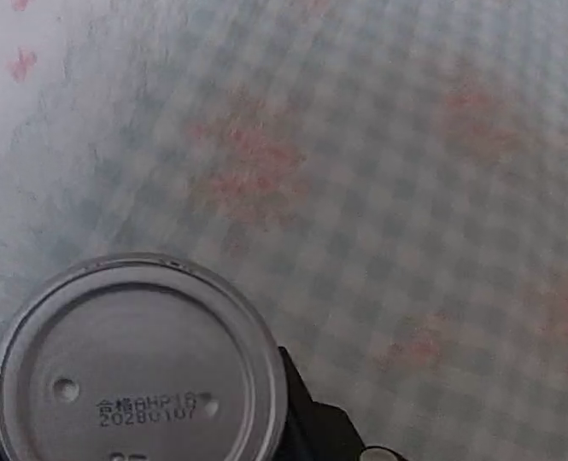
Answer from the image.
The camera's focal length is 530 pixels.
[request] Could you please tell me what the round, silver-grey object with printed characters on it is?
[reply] A metal can
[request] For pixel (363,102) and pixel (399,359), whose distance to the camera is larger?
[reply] pixel (363,102)
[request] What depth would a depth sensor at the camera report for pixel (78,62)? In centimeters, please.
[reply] 20.2 cm
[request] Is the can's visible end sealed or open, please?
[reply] Sealed
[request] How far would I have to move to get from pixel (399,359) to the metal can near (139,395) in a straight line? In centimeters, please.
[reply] 12.7 cm
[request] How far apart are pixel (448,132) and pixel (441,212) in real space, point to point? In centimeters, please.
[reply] 4.2 cm
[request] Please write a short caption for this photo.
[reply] Can end over checked floral fabric
